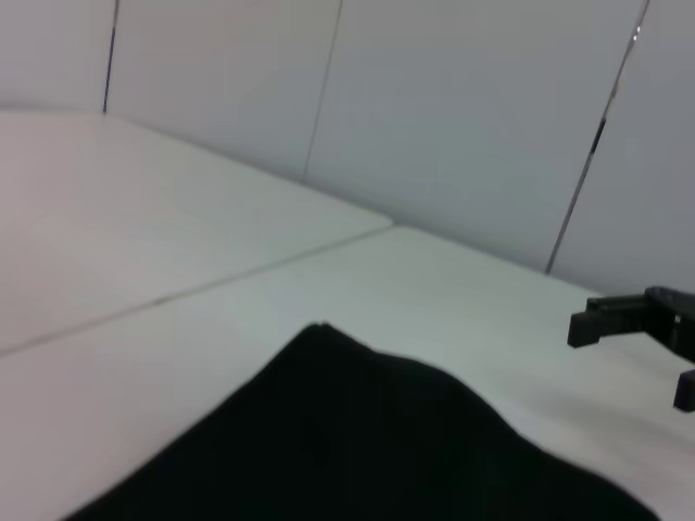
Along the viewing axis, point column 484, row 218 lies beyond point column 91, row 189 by 15.6 cm.
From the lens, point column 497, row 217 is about 85.6 cm away.
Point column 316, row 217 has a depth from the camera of 81.4 cm.
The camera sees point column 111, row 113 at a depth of 108.5 cm.
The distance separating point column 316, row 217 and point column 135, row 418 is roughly 47.9 cm.
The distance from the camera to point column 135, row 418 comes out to 36.5 cm.
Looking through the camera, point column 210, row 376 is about 42.3 cm away.
